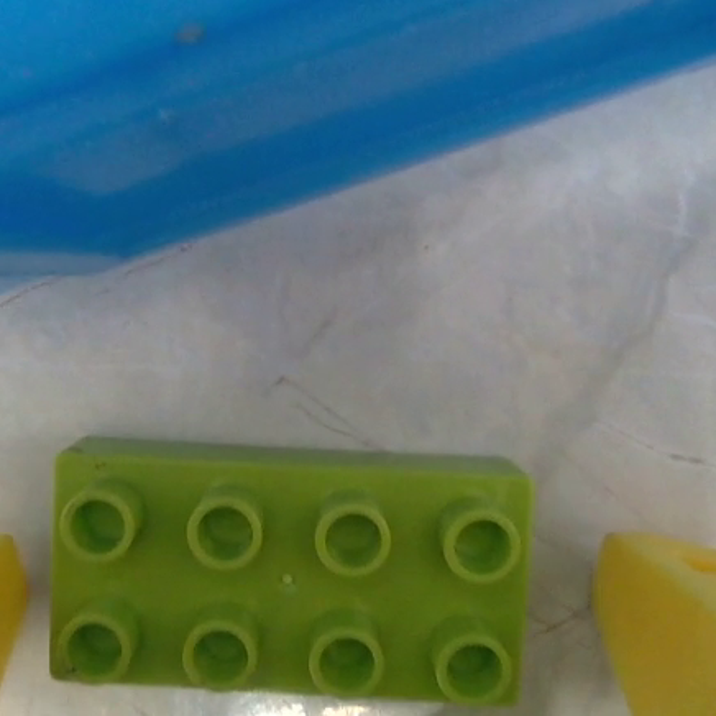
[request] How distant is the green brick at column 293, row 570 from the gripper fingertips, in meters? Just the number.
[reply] 0.009
